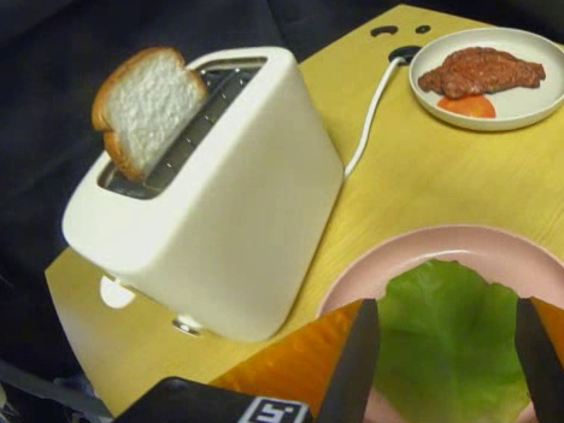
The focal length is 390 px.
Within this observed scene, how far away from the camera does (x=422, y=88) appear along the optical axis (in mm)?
421

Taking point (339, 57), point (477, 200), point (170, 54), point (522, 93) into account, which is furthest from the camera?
point (339, 57)

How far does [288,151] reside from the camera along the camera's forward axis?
29.3 centimetres

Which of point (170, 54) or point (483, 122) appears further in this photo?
point (483, 122)

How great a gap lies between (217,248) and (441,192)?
215 mm

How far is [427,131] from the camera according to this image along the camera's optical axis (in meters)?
0.393

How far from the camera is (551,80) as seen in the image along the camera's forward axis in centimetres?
35.4

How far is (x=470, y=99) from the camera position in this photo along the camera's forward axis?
0.384 metres

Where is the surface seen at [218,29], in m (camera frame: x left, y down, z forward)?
(0.182, -0.453, 0.822)

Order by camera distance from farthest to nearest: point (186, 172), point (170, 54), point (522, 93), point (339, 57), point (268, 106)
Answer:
point (339, 57) → point (522, 93) → point (170, 54) → point (268, 106) → point (186, 172)

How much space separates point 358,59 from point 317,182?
12.14 inches

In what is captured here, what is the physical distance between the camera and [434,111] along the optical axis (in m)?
0.386

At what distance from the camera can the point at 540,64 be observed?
35.9 centimetres

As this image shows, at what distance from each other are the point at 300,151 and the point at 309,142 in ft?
0.049

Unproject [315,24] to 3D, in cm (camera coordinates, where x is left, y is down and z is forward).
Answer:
(-4.7, -50.0, 84.8)

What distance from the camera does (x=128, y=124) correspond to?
0.263 m

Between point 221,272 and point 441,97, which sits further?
point 441,97

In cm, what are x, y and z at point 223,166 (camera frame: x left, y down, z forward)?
(3.6, -2.9, 23.8)

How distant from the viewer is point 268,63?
279 mm

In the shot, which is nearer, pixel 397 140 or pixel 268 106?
pixel 268 106

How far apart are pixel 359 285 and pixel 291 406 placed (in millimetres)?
220

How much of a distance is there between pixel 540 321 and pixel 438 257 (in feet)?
0.609

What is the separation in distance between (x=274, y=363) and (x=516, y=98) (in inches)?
16.32
